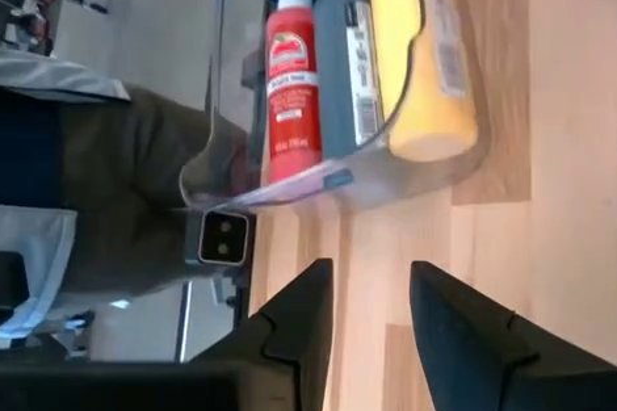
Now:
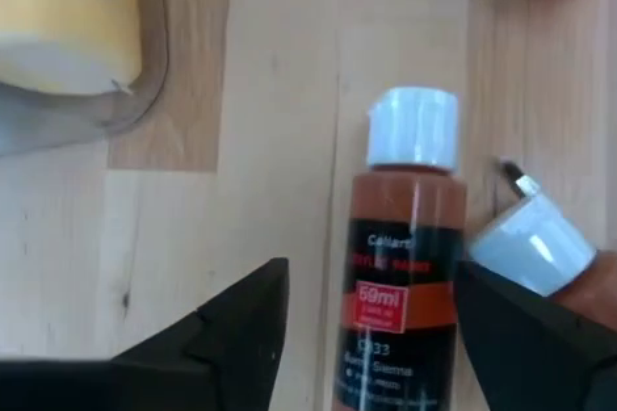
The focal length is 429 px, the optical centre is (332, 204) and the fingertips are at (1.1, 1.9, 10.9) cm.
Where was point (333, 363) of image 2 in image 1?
out of view
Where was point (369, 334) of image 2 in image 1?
out of view
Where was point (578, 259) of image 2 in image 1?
out of view
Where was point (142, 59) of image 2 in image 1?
[477, 133]
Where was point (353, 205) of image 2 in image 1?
out of view
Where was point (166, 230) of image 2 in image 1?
[496, 242]
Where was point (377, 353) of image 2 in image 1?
out of view
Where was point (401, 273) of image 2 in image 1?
out of view
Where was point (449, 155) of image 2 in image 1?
out of view
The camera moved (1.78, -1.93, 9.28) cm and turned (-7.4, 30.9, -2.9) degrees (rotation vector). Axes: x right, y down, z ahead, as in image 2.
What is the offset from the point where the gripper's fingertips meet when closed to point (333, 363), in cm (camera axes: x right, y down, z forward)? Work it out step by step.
Same point in image 1: out of view, so can't triangulate
Depth ≈ 14.4 cm
Right of the camera = (x - centre x) · depth / focal length = (333 - 332) · 14.4 / 429 = 0.0 cm
Down from the camera = (y - centre y) · depth / focal length = (363 - 204) · 14.4 / 429 = 5.3 cm
From the fingertips = (right, down, depth) - fingertips = (0.0, 5.3, 14.4) - (1.1, 1.9, 10.9) = (-1.1, 3.4, 3.5) cm
Is that point where the fingertips would close? no
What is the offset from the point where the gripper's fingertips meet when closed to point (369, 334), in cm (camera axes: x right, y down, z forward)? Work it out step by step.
Same point in image 1: out of view, so can't triangulate
Depth ≈ 11.1 cm
Right of the camera = (x - centre x) · depth / focal length = (369 - 332) · 11.1 / 429 = 1.0 cm
Down from the camera = (y - centre y) · depth / focal length = (334 - 204) · 11.1 / 429 = 3.4 cm
From the fingertips = (right, down, depth) - fingertips = (1.0, 3.4, 11.1) - (1.1, 1.9, 10.9) = (-0.1, 1.5, 0.2) cm
Is that point where the fingertips would close? maybe
